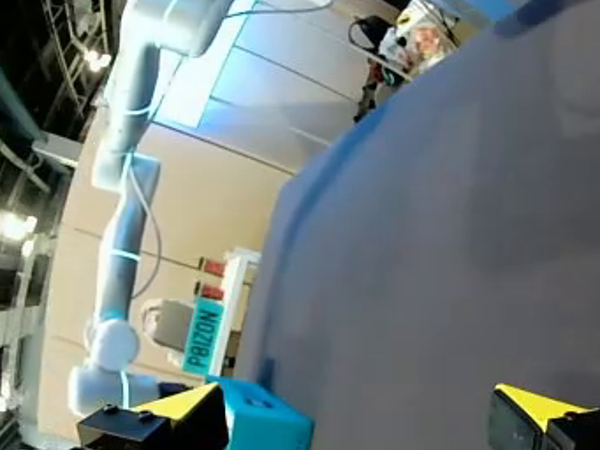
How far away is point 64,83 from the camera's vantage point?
14.225ft

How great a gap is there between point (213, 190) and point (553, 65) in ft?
7.416

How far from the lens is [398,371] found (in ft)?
1.381

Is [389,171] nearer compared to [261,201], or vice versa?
[389,171]

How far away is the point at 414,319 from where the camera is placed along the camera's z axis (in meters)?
0.429

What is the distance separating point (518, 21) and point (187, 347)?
1949mm

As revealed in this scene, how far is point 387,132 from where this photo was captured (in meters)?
0.680

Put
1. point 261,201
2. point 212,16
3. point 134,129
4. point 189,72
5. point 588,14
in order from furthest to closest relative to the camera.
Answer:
1. point 261,201
2. point 189,72
3. point 134,129
4. point 212,16
5. point 588,14

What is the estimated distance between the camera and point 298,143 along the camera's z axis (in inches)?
102.17

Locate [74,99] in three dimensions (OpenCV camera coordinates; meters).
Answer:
(-3.445, -1.903, 4.631)

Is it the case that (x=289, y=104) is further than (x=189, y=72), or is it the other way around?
(x=289, y=104)

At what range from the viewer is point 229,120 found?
7.995 feet

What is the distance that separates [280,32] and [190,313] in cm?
216.4

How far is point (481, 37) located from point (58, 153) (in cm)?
549.9

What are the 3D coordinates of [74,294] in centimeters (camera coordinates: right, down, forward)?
(-156.9, 43.4, 219.2)

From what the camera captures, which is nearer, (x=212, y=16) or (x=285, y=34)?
(x=212, y=16)

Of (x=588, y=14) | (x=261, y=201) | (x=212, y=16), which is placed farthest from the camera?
(x=261, y=201)

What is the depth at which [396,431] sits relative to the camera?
0.381 m

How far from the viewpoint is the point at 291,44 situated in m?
2.700

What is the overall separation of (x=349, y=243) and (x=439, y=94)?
12.15 inches

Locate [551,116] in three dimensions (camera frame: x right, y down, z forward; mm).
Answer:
(259, -121, 315)

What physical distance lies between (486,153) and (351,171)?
0.401 metres

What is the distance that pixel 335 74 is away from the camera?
2820 mm
